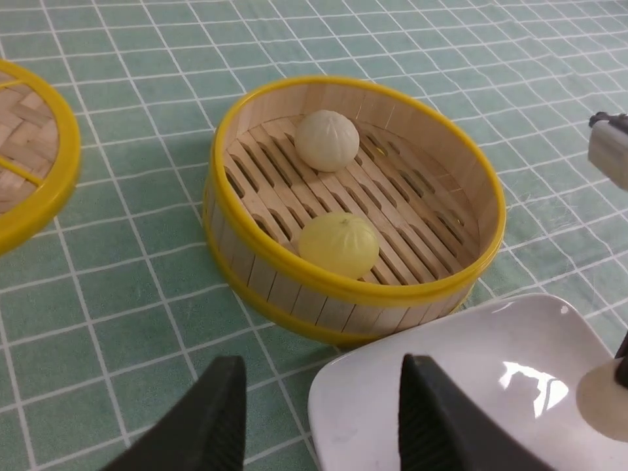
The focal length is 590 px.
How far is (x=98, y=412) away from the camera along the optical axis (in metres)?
0.335

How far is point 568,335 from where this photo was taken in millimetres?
443

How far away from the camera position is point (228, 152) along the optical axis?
1.507 feet

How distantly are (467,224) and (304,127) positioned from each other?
15.2 cm

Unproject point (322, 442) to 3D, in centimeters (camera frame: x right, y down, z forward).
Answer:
(0.5, 11.9, 33.7)

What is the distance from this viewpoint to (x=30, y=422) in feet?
1.057

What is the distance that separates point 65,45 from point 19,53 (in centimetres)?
4.2

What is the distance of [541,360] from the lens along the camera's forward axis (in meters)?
0.430

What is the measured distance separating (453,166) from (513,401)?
0.649 feet

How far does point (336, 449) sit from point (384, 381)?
60 millimetres

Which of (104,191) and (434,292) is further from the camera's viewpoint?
(104,191)

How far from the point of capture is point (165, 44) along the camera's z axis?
583mm

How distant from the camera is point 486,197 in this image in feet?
1.546

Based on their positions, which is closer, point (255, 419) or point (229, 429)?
point (229, 429)

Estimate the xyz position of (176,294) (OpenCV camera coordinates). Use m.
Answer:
(-0.093, 0.040, 0.398)

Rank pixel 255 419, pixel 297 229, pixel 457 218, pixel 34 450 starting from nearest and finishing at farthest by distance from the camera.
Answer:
pixel 34 450
pixel 255 419
pixel 297 229
pixel 457 218

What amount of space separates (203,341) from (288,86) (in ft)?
0.729

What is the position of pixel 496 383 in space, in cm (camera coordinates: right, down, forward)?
(12.5, 10.1, 40.8)

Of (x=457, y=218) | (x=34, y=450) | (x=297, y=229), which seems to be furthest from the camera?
(x=457, y=218)

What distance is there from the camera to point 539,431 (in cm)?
39.2

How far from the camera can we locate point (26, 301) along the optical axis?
0.368 metres

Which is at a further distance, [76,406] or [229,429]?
[76,406]

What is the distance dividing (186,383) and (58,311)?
0.308 feet
